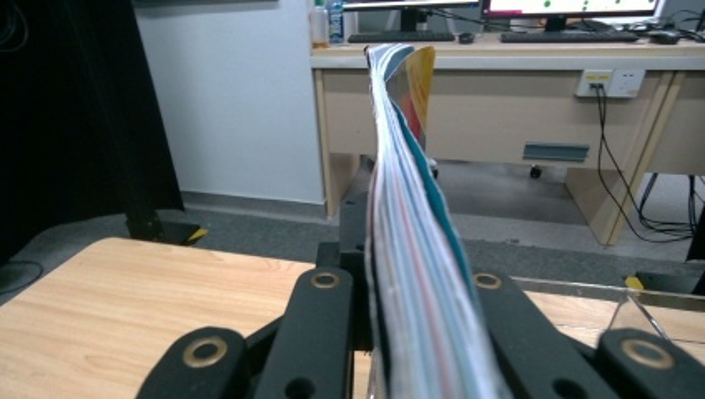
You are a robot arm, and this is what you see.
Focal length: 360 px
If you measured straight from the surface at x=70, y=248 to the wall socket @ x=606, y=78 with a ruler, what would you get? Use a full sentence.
The distance separating the surface at x=70, y=248 and the wall socket @ x=606, y=78 is roughly 225cm.

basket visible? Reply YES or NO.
NO.

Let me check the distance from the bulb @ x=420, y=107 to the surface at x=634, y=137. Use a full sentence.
I'd need a view that shows the bulb, and this one doesn't.

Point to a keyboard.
x=572, y=37

